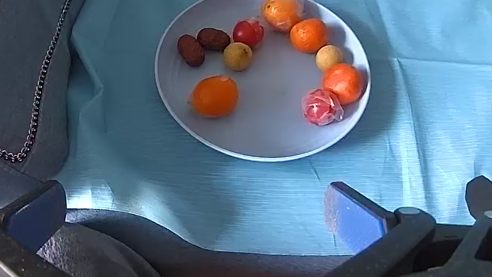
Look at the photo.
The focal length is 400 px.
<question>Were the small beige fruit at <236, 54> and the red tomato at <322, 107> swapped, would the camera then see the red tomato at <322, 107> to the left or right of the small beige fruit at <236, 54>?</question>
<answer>left</answer>
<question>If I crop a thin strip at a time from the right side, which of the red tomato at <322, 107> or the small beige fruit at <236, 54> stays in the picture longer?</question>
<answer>the small beige fruit</answer>
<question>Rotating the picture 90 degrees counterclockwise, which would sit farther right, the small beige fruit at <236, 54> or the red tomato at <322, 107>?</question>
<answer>the red tomato</answer>
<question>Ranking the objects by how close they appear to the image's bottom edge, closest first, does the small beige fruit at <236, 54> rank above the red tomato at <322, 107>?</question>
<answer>no</answer>
